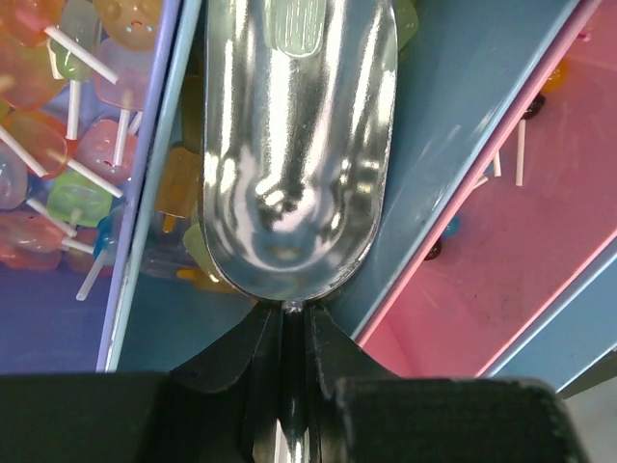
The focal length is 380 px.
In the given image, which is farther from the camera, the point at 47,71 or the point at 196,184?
the point at 196,184

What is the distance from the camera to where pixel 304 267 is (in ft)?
0.408

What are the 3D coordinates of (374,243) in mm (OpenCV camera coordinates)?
(20, 3, 127)

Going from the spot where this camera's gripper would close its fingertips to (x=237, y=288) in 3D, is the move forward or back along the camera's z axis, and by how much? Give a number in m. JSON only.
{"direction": "back", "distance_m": 0.027}

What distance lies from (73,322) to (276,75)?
107 millimetres

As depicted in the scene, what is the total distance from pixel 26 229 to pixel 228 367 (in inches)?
4.37

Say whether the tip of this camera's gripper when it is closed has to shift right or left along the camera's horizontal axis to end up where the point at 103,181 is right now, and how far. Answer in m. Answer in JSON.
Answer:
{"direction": "left", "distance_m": 0.068}

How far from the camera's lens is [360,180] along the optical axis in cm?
12.0

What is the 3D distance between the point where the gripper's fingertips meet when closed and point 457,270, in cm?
9.3

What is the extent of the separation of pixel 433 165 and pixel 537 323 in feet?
0.323

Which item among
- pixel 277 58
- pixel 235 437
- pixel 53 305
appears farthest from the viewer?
pixel 53 305

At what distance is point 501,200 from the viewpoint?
178 mm

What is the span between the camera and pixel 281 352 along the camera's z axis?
109 millimetres

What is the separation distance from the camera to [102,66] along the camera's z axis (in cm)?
10.7

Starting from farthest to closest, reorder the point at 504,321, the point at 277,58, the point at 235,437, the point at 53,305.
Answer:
the point at 504,321
the point at 53,305
the point at 277,58
the point at 235,437

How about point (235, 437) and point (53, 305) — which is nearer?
point (235, 437)

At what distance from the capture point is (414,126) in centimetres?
11.6

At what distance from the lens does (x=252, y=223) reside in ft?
0.392

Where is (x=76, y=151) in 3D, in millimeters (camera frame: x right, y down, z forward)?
(-81, -28, 126)

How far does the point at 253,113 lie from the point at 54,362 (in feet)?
0.322

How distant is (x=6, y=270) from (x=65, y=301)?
0.024 metres

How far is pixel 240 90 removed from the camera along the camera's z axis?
0.105 metres

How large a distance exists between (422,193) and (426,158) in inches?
0.41

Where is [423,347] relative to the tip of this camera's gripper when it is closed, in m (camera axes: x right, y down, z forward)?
(0.067, 0.036, 0.052)

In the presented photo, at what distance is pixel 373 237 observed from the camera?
126mm

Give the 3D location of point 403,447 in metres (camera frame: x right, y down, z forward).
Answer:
(0.007, 0.018, 0.031)
